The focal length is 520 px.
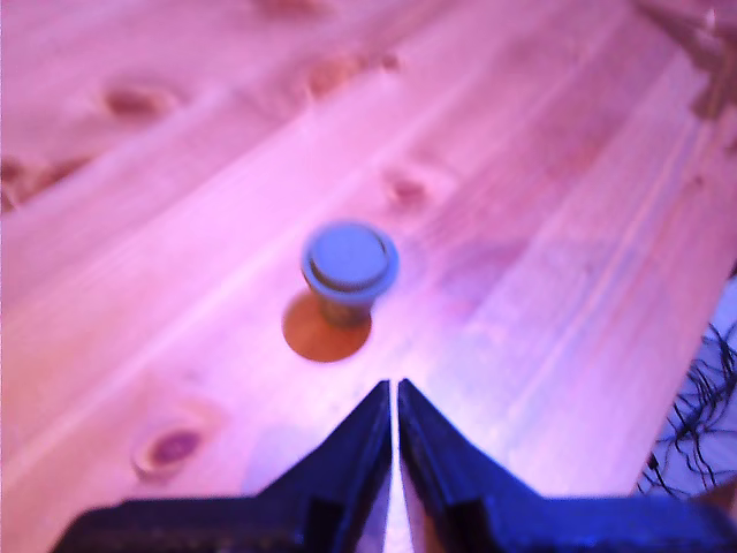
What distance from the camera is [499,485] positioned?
0.267 ft

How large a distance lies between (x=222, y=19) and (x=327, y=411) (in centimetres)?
25.4

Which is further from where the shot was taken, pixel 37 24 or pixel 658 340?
pixel 37 24

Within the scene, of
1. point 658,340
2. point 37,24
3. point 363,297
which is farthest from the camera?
point 37,24

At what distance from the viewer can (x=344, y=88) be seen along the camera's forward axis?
0.301 m

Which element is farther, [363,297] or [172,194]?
[172,194]

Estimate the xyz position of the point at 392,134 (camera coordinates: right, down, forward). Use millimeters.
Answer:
(13, -78, 285)

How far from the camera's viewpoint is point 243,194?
9.85 inches

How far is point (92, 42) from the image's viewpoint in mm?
296

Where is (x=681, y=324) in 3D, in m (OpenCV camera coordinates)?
(0.143, 0.022, 0.240)

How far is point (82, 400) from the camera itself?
190 millimetres

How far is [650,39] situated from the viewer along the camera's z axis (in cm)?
36.8

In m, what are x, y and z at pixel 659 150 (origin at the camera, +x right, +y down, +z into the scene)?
(0.168, -0.073, 0.304)

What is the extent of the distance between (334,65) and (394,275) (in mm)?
177

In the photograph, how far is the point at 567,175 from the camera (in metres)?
0.284

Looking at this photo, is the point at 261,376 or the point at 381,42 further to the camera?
the point at 381,42

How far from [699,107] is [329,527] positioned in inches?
14.48

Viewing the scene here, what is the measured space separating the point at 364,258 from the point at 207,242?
8.4cm

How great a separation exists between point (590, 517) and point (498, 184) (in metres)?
0.236

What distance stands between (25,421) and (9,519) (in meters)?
0.032

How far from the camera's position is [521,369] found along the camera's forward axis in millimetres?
218

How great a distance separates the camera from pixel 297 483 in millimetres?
84

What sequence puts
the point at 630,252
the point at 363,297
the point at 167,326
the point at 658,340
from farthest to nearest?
the point at 630,252 > the point at 658,340 > the point at 167,326 > the point at 363,297
